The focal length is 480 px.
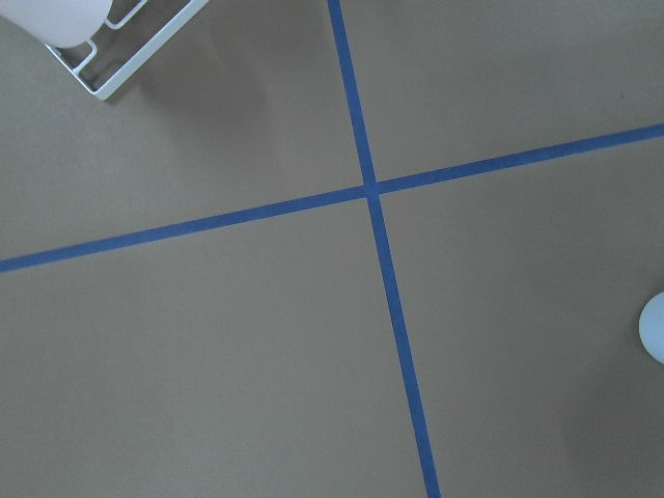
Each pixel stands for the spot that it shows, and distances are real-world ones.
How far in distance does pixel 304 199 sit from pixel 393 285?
0.099 metres

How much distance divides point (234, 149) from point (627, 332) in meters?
0.336

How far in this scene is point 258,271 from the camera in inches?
15.24

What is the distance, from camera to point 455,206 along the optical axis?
0.379 m

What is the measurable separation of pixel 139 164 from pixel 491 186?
28.5cm

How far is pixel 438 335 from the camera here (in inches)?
14.74

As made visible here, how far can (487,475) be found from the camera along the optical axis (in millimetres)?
366

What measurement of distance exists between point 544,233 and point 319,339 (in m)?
0.193

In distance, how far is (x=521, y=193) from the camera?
1.232 ft

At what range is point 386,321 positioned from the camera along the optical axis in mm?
378

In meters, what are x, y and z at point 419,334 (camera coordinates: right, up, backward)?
(0.068, -0.064, -0.376)

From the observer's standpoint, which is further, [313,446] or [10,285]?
[10,285]

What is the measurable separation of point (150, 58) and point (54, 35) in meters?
0.097

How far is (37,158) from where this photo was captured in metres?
0.406

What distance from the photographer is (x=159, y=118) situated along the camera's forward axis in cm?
40.0

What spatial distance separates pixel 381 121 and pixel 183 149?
163 millimetres

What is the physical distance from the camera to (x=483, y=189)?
1.239ft

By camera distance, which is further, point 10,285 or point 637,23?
point 10,285

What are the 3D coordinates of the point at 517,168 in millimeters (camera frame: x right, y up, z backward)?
(144, 65, -377)

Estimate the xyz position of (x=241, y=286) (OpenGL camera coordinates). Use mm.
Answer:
(-73, -28, -387)
